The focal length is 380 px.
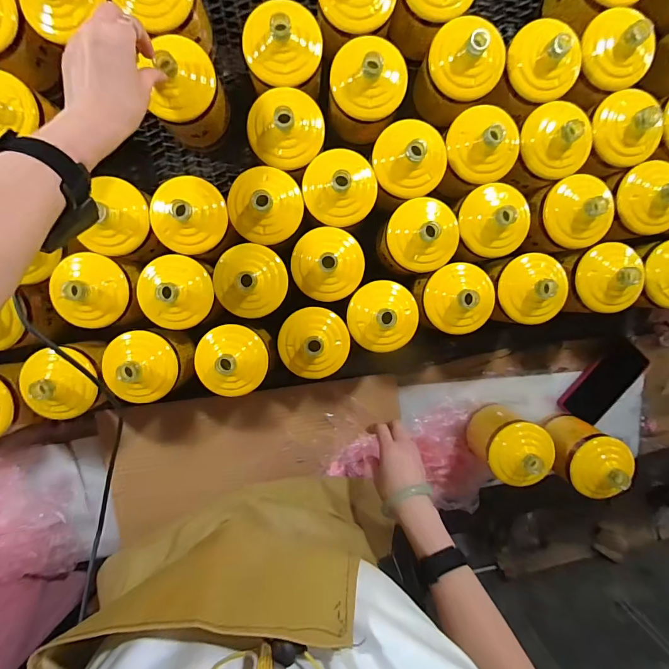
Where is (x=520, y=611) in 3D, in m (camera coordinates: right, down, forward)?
(0.807, 1.204, 1.645)

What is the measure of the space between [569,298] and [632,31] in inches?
13.00

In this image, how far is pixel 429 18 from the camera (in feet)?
1.601

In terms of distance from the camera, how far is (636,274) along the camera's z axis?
50.1cm

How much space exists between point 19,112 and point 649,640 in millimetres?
2389

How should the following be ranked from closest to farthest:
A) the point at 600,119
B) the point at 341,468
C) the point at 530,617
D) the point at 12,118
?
the point at 12,118, the point at 600,119, the point at 341,468, the point at 530,617

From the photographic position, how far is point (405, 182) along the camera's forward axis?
0.499 m

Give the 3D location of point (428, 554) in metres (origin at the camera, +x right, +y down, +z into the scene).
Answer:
(0.115, 0.267, 0.460)

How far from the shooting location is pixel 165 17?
18.19 inches

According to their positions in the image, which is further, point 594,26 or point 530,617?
point 530,617

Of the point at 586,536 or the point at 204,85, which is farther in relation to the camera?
the point at 586,536

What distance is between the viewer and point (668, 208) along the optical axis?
1.689 ft

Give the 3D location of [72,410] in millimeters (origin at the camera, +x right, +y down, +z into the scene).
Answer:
(-352, 102, 508)

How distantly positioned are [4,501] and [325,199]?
70.3 centimetres

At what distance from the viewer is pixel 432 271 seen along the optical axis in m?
0.523

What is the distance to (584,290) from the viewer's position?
1.774ft

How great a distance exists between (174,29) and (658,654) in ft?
7.683

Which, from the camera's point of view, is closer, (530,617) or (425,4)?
(425,4)

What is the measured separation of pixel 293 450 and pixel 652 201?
2.141ft

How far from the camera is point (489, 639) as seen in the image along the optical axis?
39.4 centimetres

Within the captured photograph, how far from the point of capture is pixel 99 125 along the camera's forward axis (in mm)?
351

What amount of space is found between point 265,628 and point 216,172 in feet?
1.995

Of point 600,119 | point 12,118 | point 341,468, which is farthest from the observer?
point 341,468
